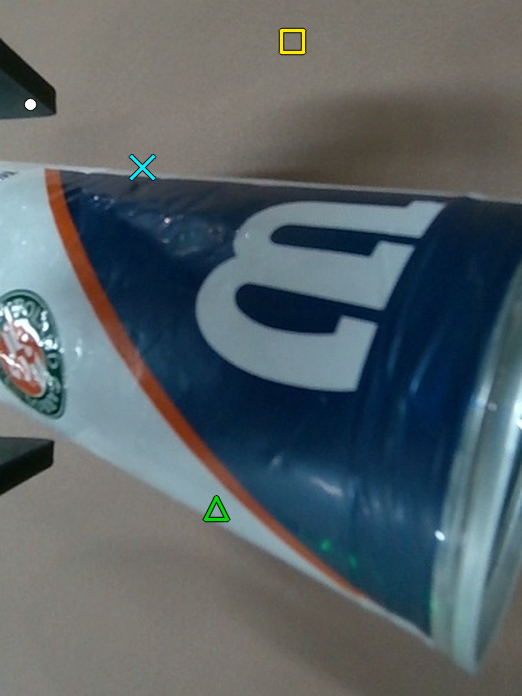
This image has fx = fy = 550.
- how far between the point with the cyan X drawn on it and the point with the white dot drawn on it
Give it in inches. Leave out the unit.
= 2.5
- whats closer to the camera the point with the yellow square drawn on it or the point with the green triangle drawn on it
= point with the green triangle drawn on it
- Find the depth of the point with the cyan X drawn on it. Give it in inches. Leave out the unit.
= 7.7
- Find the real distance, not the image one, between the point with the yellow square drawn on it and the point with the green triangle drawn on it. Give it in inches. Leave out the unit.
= 5.5
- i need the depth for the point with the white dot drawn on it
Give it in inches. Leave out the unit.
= 5.3
